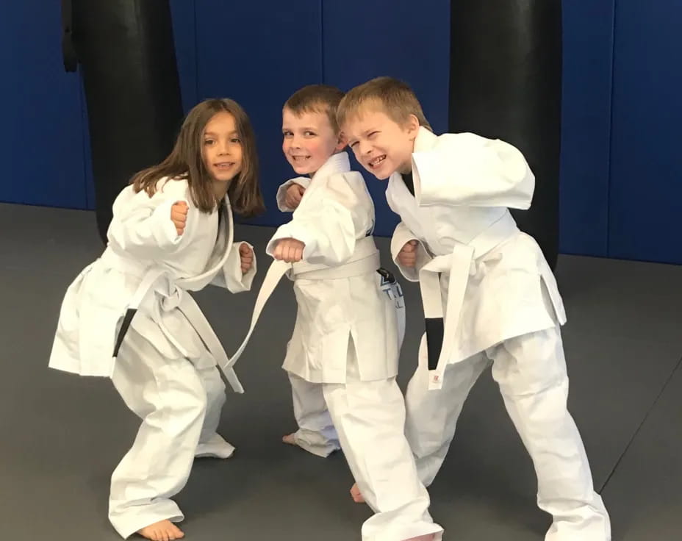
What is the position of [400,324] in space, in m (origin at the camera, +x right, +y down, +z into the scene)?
(0.16, 0.15, 2.62)

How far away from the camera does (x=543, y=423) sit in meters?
2.18

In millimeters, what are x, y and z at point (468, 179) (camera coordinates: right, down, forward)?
(270, -193, 2066)

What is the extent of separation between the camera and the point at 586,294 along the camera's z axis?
427 centimetres

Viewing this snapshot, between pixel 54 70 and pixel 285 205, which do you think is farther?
pixel 54 70

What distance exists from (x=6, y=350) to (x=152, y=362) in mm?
1485

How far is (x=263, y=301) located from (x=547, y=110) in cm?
186

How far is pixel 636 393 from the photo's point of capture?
3.18 m

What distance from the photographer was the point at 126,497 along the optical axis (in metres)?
2.41

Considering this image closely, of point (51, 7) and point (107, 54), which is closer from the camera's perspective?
point (107, 54)

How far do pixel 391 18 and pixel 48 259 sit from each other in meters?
2.15

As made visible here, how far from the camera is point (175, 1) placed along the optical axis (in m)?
5.48

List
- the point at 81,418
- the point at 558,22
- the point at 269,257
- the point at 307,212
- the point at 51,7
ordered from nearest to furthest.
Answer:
the point at 307,212
the point at 81,418
the point at 558,22
the point at 269,257
the point at 51,7

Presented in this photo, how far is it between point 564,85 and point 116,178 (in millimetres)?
2182

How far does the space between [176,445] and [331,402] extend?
0.39 metres

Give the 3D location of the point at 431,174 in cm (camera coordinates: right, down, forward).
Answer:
(19, -20, 207)

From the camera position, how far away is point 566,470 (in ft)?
7.20

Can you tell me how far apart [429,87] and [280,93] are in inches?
33.9

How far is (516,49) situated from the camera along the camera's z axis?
3754mm

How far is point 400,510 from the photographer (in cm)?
231

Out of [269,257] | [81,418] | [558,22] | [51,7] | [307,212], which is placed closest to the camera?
[307,212]

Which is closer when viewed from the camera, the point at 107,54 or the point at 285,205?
the point at 285,205

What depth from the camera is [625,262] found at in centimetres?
475
